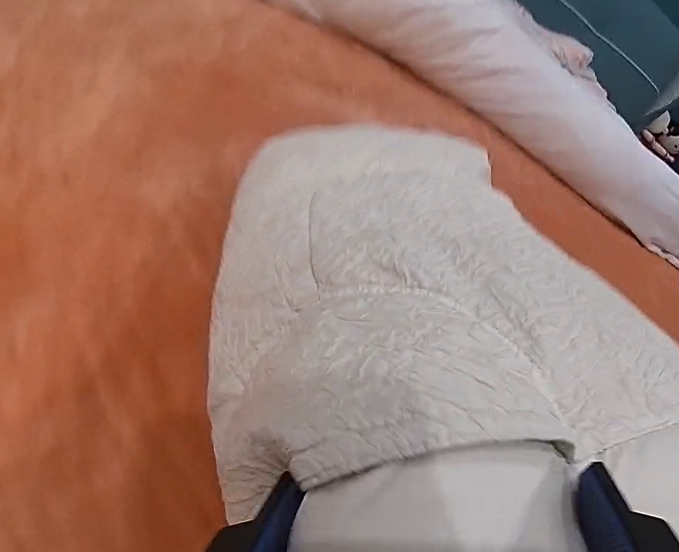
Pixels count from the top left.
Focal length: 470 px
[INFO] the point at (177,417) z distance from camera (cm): 23.0
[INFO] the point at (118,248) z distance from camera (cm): 28.4
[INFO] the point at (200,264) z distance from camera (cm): 30.7
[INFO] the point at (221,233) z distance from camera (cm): 33.6
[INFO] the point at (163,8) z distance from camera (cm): 55.7
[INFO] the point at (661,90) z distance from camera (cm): 152.5
